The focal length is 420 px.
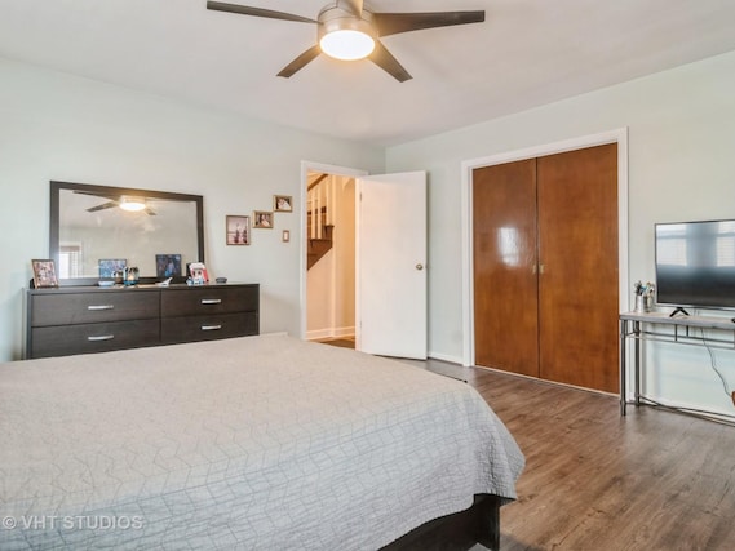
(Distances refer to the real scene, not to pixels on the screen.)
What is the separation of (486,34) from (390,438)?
2.47 meters

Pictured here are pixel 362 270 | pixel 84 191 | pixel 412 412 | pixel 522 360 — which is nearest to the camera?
pixel 412 412

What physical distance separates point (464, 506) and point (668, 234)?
8.80 feet

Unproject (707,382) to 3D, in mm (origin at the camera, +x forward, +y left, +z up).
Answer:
(2957, -2393, -755)

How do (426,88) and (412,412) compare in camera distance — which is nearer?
(412,412)

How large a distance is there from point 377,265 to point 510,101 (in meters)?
2.23

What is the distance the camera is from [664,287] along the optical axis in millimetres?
3014

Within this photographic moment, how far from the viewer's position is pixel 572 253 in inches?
145

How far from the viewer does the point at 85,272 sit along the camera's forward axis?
10.5ft

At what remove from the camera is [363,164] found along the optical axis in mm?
5067

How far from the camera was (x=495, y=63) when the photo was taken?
2959 mm

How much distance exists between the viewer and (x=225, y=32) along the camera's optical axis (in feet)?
8.42

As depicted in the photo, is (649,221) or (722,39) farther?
(649,221)

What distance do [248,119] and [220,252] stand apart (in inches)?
51.7

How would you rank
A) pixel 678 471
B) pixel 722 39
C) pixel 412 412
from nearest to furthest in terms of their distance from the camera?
pixel 412 412
pixel 678 471
pixel 722 39

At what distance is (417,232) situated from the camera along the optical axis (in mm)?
4721

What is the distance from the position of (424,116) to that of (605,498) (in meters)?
3.39

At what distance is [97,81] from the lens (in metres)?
3.27

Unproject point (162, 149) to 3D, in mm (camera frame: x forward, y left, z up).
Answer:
(3579, 1726, 1065)

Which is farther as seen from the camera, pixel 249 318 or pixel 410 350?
pixel 410 350

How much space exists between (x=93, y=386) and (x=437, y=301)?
375cm

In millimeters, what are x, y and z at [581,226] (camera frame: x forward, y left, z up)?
(3617, -1842, 422)

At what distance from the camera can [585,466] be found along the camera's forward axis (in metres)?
2.23
